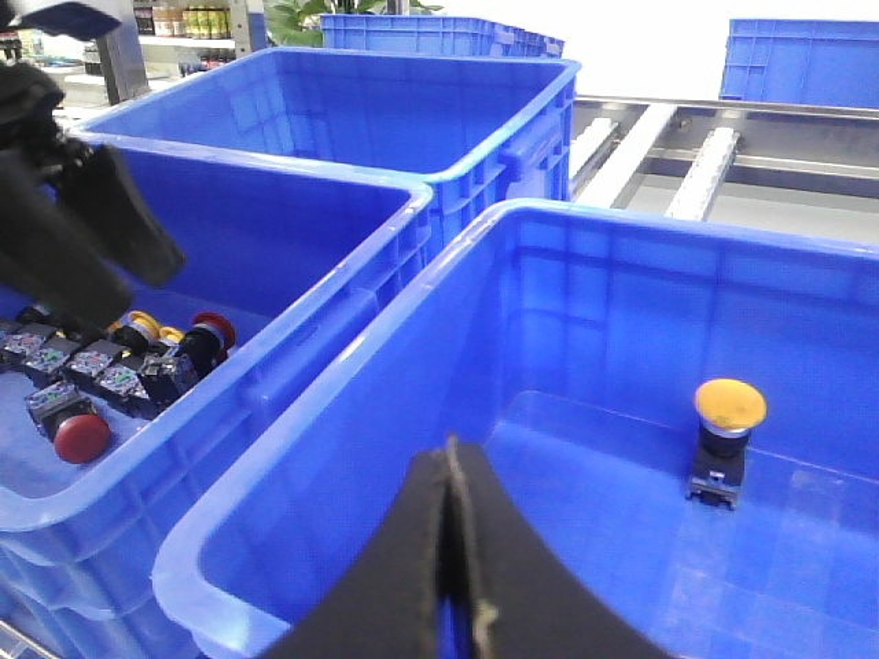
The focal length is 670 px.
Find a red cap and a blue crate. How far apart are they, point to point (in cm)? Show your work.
Red cap: pixel (84, 435), depth ≈ 50.0 cm
Blue crate: pixel (563, 332), depth ≈ 48.1 cm
Gap in the image plane ≈ 35.7 cm
Depth gap = 50.0 − 48.1 = 1.9 cm
Total distance = √(gap in the image plane² + depth gap²) = √(35.7² + 1.9²) = 35.8 cm
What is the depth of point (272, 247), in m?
0.575
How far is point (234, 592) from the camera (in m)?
0.259
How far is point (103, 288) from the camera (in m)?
0.288
